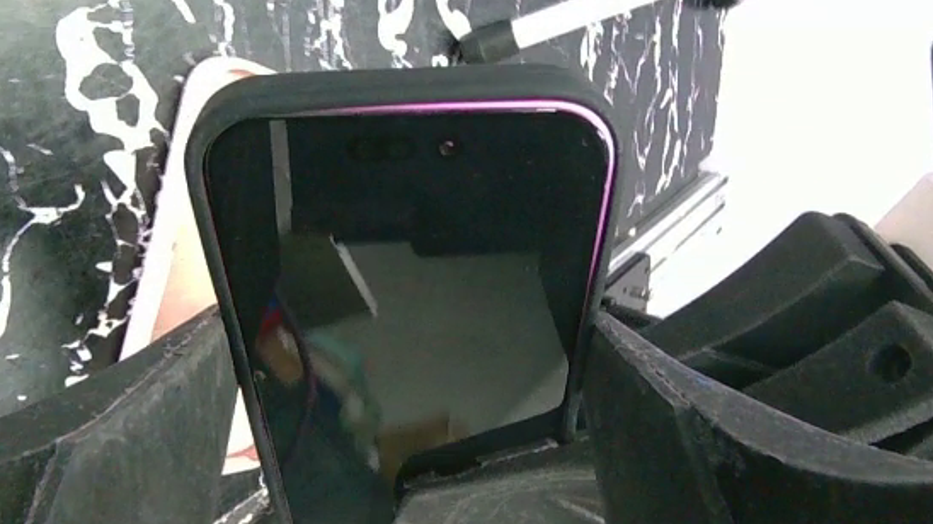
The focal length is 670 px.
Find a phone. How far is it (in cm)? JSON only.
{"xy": [404, 222], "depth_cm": 11.6}
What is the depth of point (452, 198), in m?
0.11
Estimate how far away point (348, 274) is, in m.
0.12
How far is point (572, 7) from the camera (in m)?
0.30
